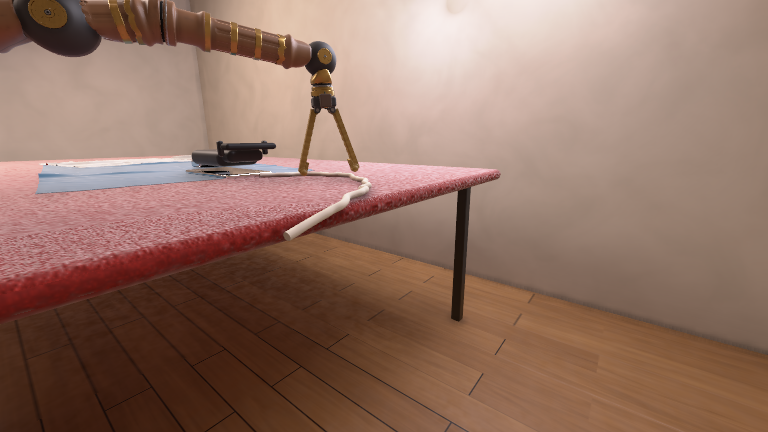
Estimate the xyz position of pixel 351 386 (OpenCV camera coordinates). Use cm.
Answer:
(-11.5, 60.3, 110.5)

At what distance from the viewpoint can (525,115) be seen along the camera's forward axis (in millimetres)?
1636

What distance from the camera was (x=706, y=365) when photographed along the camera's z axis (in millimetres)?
1202

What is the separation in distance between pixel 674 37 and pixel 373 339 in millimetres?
1744

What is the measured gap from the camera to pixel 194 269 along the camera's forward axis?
2.111 metres

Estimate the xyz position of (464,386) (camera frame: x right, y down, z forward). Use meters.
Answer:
(0.284, 0.602, 1.104)

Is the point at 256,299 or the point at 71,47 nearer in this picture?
the point at 71,47

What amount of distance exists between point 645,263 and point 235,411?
178.9 centimetres

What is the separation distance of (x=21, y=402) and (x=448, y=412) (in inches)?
55.73

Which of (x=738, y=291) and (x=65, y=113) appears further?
(x=65, y=113)

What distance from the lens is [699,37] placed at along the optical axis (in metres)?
1.210

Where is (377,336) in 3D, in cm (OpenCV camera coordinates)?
(-2.9, 53.4, 138.6)

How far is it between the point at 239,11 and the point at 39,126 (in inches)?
80.79

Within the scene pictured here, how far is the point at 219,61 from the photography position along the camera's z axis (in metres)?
3.379

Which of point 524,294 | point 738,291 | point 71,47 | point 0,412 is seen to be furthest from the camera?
point 524,294

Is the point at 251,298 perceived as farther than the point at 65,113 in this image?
No

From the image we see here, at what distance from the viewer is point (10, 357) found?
4.132 ft

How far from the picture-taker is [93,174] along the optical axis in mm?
1168

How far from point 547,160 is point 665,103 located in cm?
48.8

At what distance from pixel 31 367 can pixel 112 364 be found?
0.982ft

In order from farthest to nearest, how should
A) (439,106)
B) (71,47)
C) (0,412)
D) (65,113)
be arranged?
(65,113) > (439,106) > (0,412) > (71,47)

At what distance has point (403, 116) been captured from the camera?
2.092 m

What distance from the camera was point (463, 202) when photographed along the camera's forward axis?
4.462 feet
